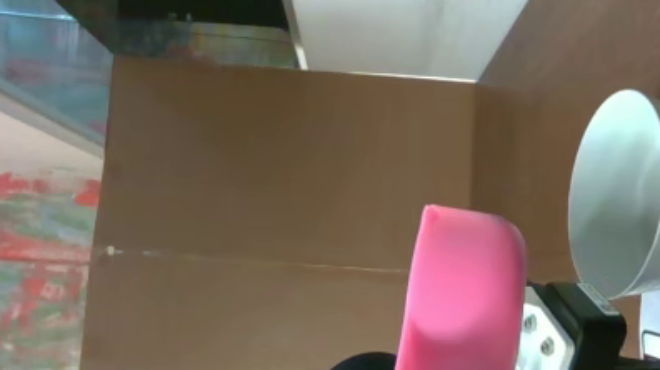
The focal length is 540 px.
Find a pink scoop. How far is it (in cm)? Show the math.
Location: (459, 347)
Opposite edges: (405, 314), (518, 332)
Size in the image = √((518 − 405)² + (332 − 314)²) = 114 px
True size ≈ 2.4 cm
Distance from the camera = focal length × true size / size in the image = 540 × 2.4 / 114 = 11.4 cm
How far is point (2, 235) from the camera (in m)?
2.452
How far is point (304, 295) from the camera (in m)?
1.110
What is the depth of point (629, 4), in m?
0.486
